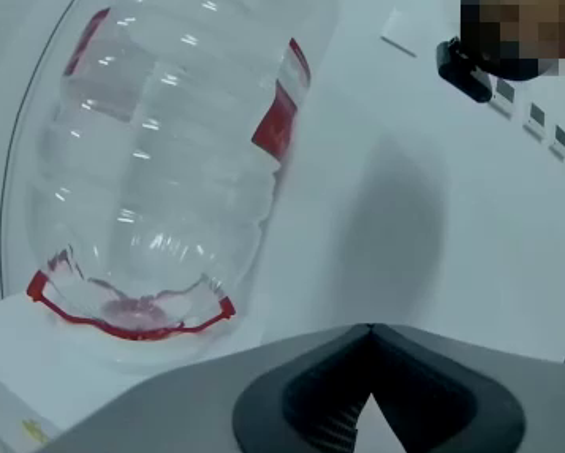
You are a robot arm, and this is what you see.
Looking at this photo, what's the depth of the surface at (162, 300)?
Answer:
~11.8 inches
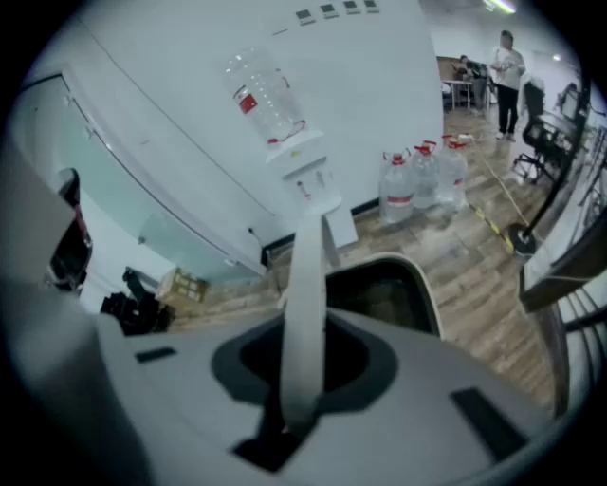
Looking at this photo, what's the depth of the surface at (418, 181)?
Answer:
~31.6 inches
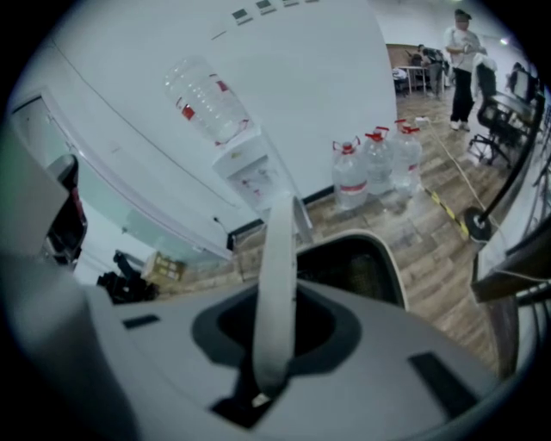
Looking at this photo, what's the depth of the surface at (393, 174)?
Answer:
~30.1 inches
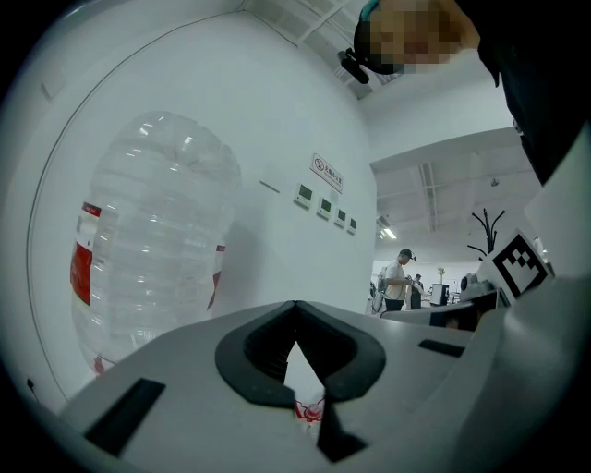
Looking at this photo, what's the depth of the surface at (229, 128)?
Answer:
~15.0 inches
